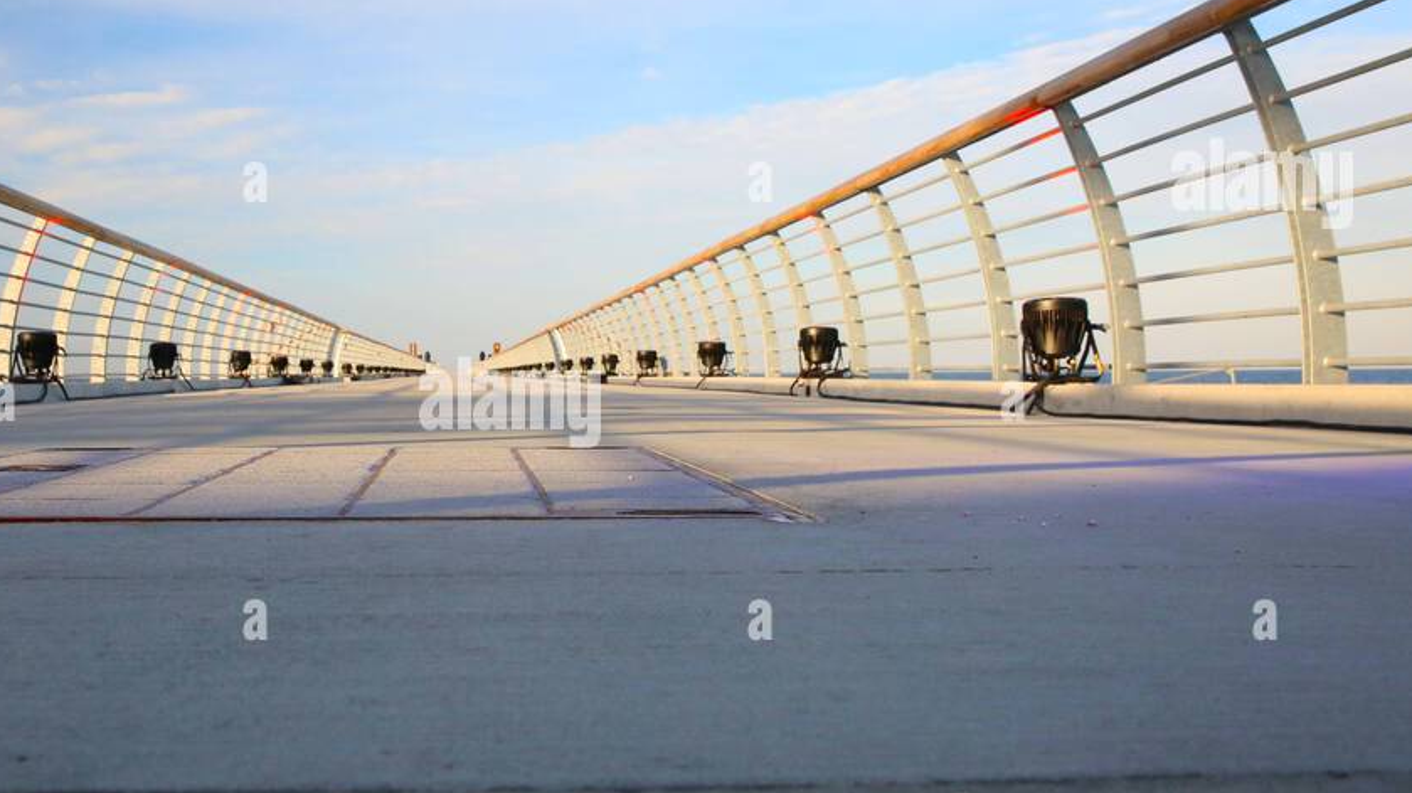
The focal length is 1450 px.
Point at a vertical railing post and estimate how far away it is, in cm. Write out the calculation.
Pixel: (1298, 212)
Endpoints: (1251, 19), (1338, 377)
Size in the image = √((1338 - 1251)² + (377 - 19)²) = 368 px
Actual size ≈ 107.4 cm
Depth = focal length · actual size / size in the image = 1450 · 107.4 / 368 = 423.2 cm
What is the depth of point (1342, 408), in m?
4.194
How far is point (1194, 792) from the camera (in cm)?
133.2
